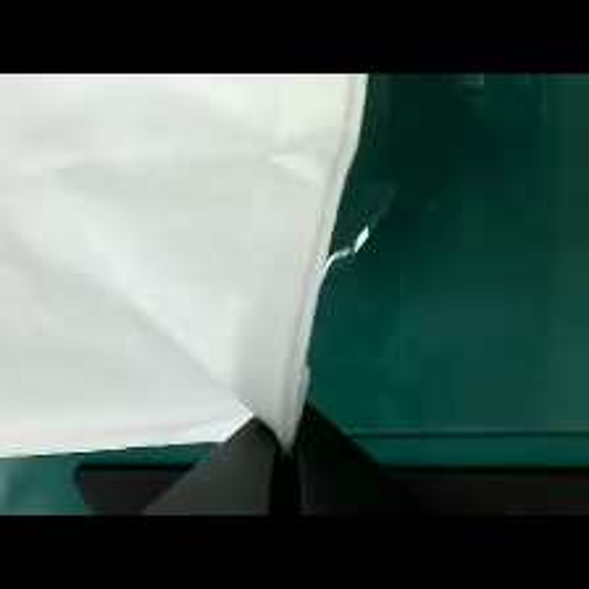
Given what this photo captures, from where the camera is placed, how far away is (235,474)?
118mm

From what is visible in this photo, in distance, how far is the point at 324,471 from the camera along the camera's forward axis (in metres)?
0.12
